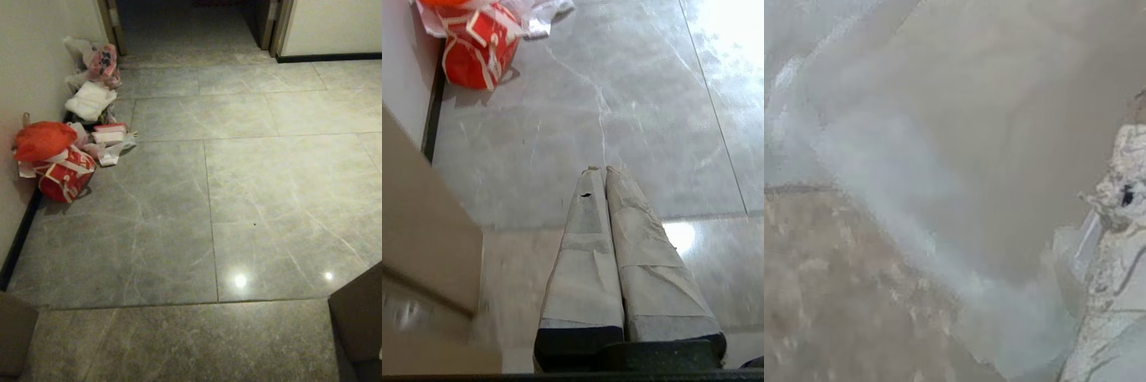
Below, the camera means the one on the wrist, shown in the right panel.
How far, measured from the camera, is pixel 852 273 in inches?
31.99

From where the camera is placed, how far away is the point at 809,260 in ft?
2.730

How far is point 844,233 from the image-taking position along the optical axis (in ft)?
2.727

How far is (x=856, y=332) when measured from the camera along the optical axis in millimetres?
787
